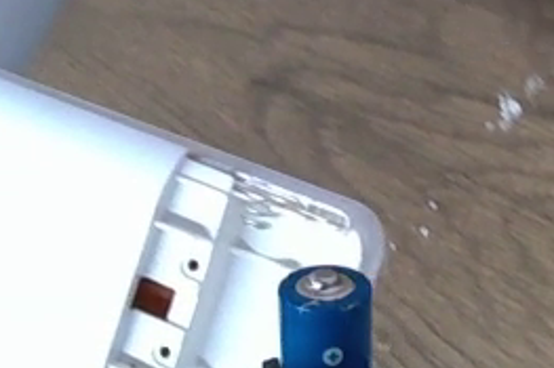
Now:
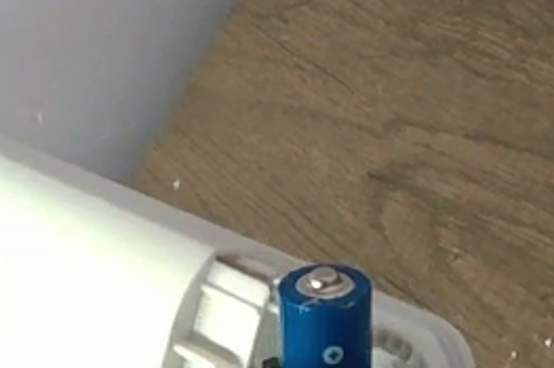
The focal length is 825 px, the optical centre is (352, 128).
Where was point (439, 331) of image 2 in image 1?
moved
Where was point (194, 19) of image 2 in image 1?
out of view
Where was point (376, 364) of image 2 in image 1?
on the gripper
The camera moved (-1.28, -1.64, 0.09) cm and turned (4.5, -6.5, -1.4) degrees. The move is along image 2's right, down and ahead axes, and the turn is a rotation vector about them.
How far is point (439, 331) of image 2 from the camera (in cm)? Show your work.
In image 1: it moved, so can't triangulate
Estimated depth ≈ 10.4 cm
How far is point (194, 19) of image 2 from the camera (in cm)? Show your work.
In image 1: out of view, so can't triangulate
Estimated depth ≈ 65.0 cm
